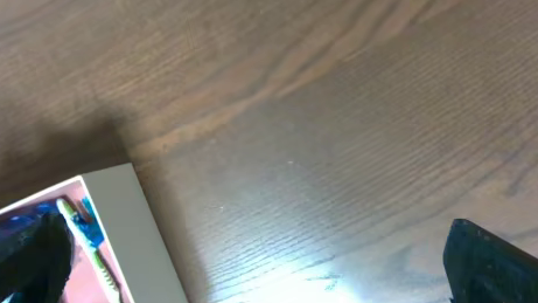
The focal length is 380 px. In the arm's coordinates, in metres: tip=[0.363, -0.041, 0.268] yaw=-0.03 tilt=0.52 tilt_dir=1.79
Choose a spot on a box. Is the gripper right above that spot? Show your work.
Box: pixel (134, 254)
Spot straight below the gripper: (298, 164)
Gap right in the image: about -0.141 m
Gap up in the image: about -0.076 m
Image right, in the arm's axes = (cos(yaw), sin(yaw)) = (cos(-0.03), sin(-0.03)) = (1.000, -0.030)
Image up, in the arm's axes = (-sin(yaw), cos(yaw)) = (0.030, 1.000)
Move = gap right * image right + gap up * image up = -0.141 * (1.000, -0.030) + (-0.076) * (0.030, 1.000) = (-0.143, -0.072) m
Goal = tip + move = (0.363, -0.041) + (-0.143, -0.072) = (0.220, -0.113) m
Length of the move = sqrt((-0.143)^2 + (-0.072)^2) = 0.160 m
Lined up (within 0.02 m)? 0.160 >= 0.02, so no
